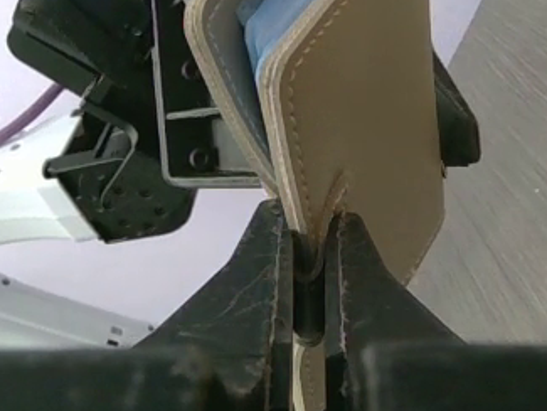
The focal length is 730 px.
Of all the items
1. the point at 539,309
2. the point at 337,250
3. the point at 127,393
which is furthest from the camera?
the point at 539,309

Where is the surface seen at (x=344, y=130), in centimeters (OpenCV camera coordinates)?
(1.3, -1.3, 12.8)

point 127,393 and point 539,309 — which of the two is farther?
point 539,309

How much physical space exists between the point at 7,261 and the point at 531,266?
2.116 feet

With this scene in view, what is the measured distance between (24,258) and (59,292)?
0.058 m

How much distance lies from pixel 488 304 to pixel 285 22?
39.9 cm

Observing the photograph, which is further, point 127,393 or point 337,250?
point 337,250

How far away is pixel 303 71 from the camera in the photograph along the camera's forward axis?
0.113 meters

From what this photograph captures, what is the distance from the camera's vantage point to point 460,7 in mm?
728

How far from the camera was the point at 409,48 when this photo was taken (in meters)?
0.143

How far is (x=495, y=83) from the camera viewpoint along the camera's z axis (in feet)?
1.922

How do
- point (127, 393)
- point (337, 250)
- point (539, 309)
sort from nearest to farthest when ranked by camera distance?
point (127, 393) < point (337, 250) < point (539, 309)

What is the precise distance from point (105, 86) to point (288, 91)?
0.247 m

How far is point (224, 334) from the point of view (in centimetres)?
8.3

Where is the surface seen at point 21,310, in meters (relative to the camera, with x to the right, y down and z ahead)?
(-0.173, 0.071, 0.526)

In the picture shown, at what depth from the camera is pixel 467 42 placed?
0.676 m

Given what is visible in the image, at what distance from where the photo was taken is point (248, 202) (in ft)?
2.823

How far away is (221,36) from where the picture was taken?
0.404 feet

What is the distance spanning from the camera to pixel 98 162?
36.6 centimetres

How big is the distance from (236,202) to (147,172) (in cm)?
50.1

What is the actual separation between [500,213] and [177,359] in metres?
0.498

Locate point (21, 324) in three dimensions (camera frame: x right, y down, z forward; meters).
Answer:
(-0.170, 0.079, 0.519)
